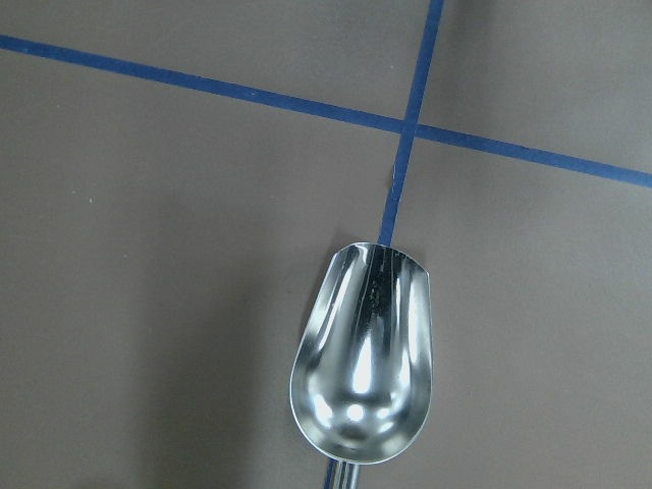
depth of point [133, 358]
No need to be exact.
Answer: 35 cm.
I want to know how far the metal scoop near [362, 358] is from the camera. No need to be exact.
Answer: 33 cm.
What depth does the camera see point [69, 259] at? No need to be exact.
Answer: 35 cm.
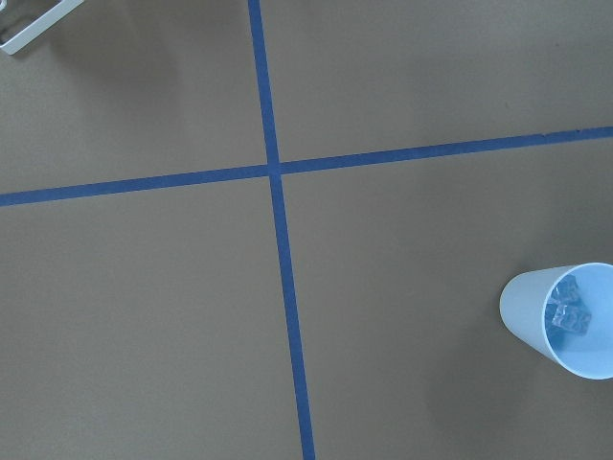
depth of the blue cup near [575, 349]
No need to be exact.
Answer: 34 cm.
I want to know how far the ice near [568, 314] is from the camera. No need to be exact.
Answer: 35 cm.
What depth does the camera see point [193, 276] at? No need to be exact.
Answer: 37 cm.
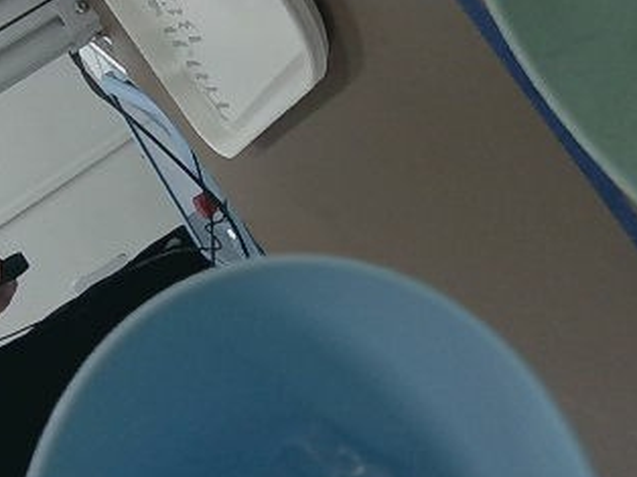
depth of point [394, 96]
No need to be exact.
Answer: 34 cm.
I want to know how far point [402, 224] is from the camera. No need to be exact.
Answer: 41 cm.
What depth does the camera see point [500, 161] at? No need to be exact.
Answer: 31 cm.
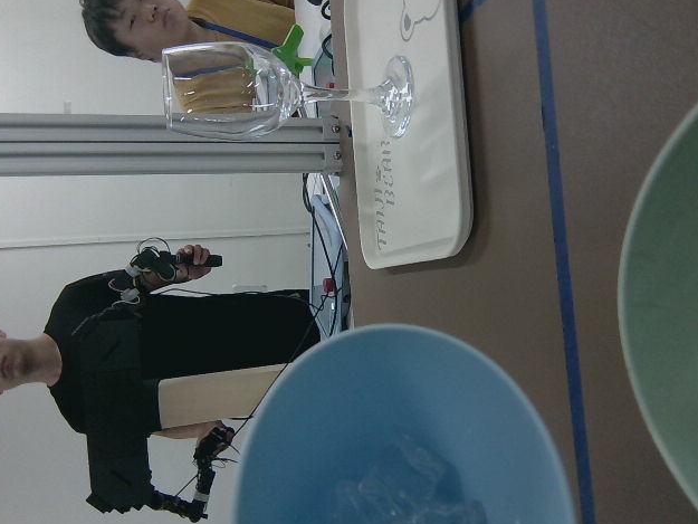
depth of point [505, 329]
No need to be exact.
Answer: 32 cm.
I want to know how far point [107, 126] is from the camera. No need to be exact.
Answer: 56 cm.
What depth does the camera see point [369, 262] at? No need to be exact.
Answer: 53 cm.
